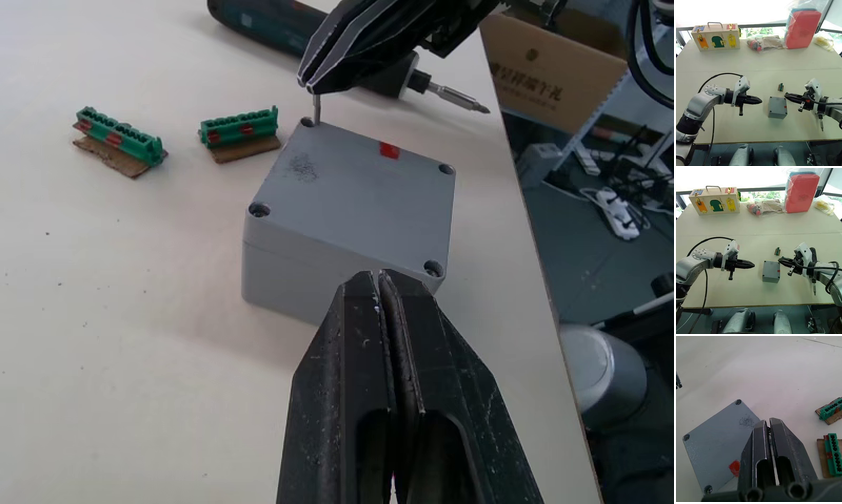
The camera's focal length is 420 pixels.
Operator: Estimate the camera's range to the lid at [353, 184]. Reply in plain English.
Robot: In this image, the depth of the lid at [353, 184] is roughly 17.5 centimeters.
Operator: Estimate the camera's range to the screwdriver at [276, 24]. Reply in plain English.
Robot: In this image, the depth of the screwdriver at [276, 24] is roughly 30.8 centimeters.
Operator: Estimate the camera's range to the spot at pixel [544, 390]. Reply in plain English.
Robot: In this image, the depth of the spot at pixel [544, 390] is roughly 20.9 centimeters.
